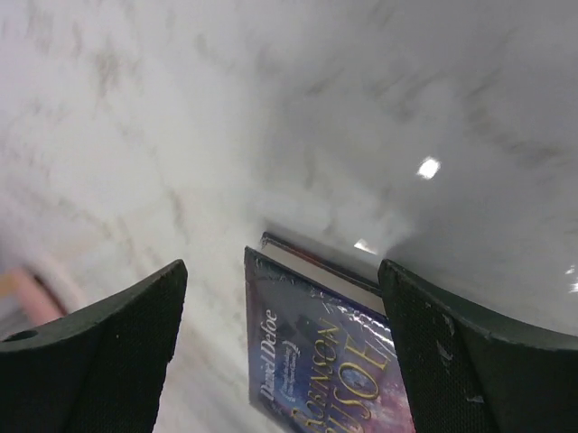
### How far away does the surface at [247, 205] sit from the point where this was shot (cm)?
17.5 centimetres

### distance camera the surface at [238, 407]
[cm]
32.7 centimetres

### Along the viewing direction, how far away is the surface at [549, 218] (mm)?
97 millimetres

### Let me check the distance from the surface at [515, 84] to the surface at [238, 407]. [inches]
13.2 inches

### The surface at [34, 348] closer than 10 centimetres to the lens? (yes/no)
Yes

